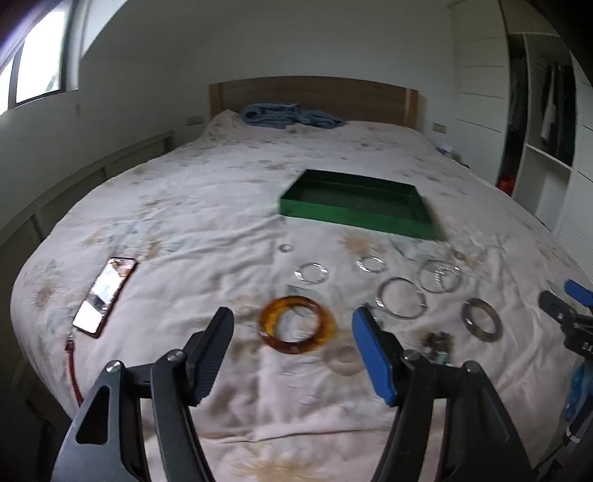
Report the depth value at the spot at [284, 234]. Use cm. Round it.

approx. 38 cm

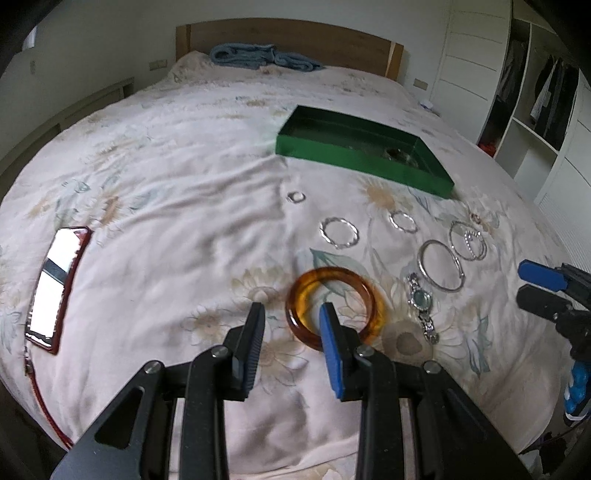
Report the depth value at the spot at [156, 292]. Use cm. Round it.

approx. 17 cm

